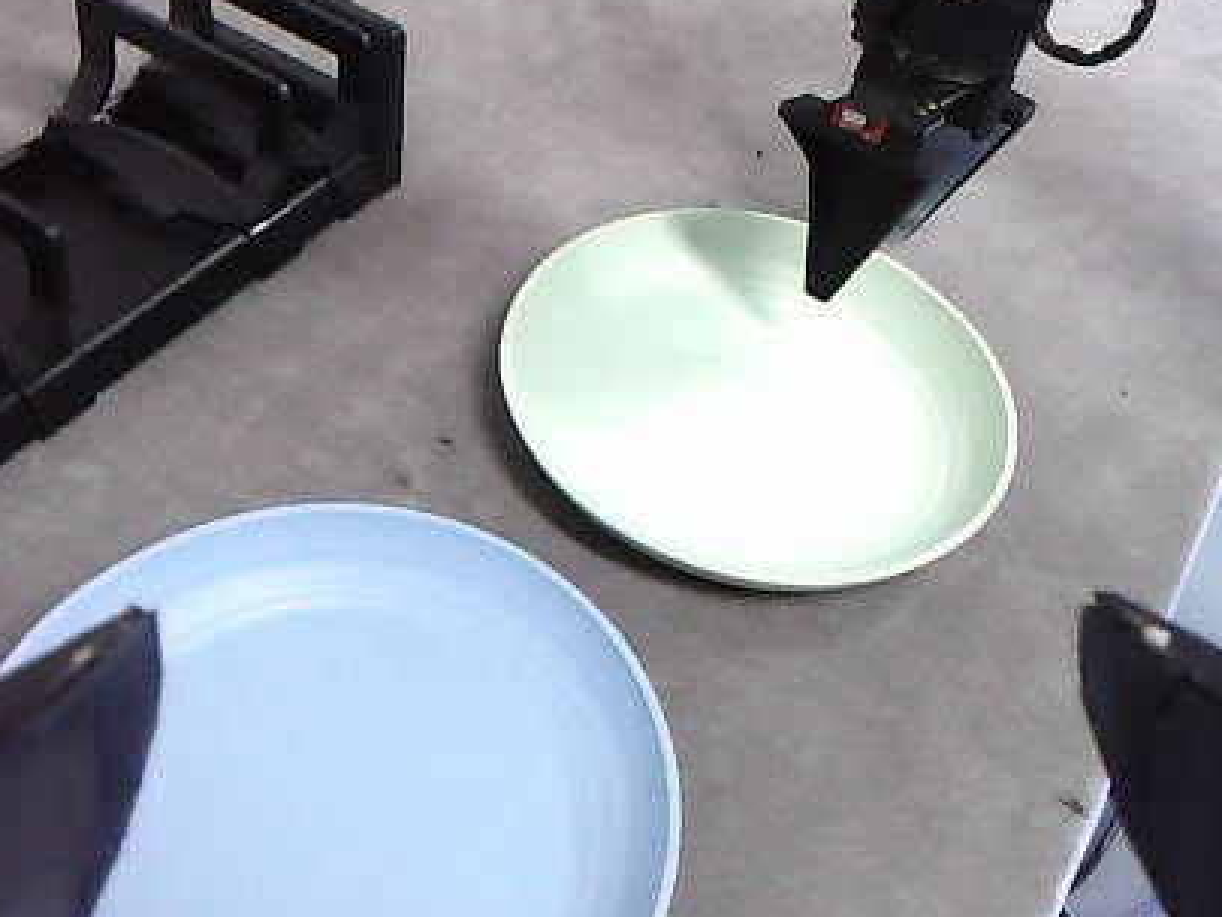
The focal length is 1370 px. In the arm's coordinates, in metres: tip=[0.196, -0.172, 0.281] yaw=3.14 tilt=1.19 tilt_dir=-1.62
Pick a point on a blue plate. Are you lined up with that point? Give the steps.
Blue plate: at (363, 791)
Spot straight below the gripper: below the picture
Error right in the picture ≈ -0.049 m
Error up in the picture ≈ 0.135 m
Picture right, in the arm's axes = (cos(yaw), sin(yaw)) = (cos(3.14), sin(3.14)) = (-1.000, 0.002)
Picture up, in the arm's axes = (-sin(yaw), cos(yaw)) = (-0.002, -1.000)
Move = error right × picture right + error up × picture up = -0.049 × (-1.000, 0.002) + 0.135 × (-0.002, -1.000) = (0.049, -0.135) m
Target = tip + move = (0.196, -0.172) + (0.049, -0.135) = (0.245, -0.307) m
Length of the move = √(0.049² + (-0.135)²) = 0.144 m
Lined up (within 0.02 m)? 0.144 ≥ 0.02, so no
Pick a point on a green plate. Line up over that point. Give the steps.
Green plate: at (692, 429)
Spot straight below the gripper: below the picture
Error right in the picture ≈ 0.055 m
Error up in the picture ≈ 0.294 m
Picture right, in the arm's axes = (cos(yaw), sin(yaw)) = (cos(3.14), sin(3.14)) = (-1.000, 0.002)
Picture up, in the arm's axes = (-sin(yaw), cos(yaw)) = (-0.002, -1.000)
Move = error right × picture right + error up × picture up = 0.055 × (-1.000, 0.002) + 0.294 × (-0.002, -1.000) = (-0.056, -0.294) m
Target = tip + move = (0.196, -0.172) + (-0.056, -0.294) = (0.140, -0.466) m
Length of the move = √((-0.056)² + (-0.294)²) = 0.299 m
Lined up before moving (within 0.02 m)? 0.299 ≥ 0.02, so no
